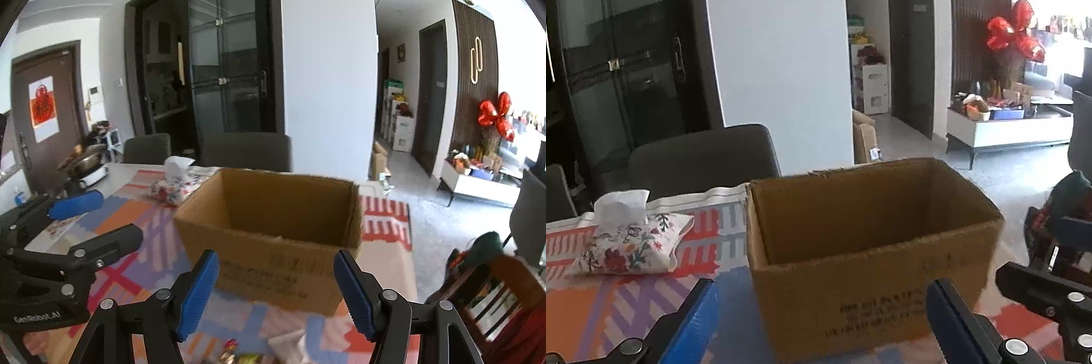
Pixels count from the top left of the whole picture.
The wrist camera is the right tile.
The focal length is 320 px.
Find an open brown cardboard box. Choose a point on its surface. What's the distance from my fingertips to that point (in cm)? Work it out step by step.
Where the fingertips would meet: pixel (822, 281), depth ~ 13.1 cm
Open brown cardboard box: pixel (869, 254), depth ~ 23.9 cm
Forward = object depth - fingertip depth = 23.9 - 13.1 = 10.8 cm
Right of the fingertips ~ 3.5 cm
Down from the fingertips ~ 0.8 cm
Straight-line distance = sqrt(forward**2 + right**2 + down**2) = sqrt(10.8**2 + 3.5**2 + 0.8**2) = 11.4 cm
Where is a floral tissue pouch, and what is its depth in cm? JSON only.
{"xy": [628, 241], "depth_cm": 42.8}
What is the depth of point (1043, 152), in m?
2.453
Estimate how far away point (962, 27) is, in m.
2.090
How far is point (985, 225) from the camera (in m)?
0.254
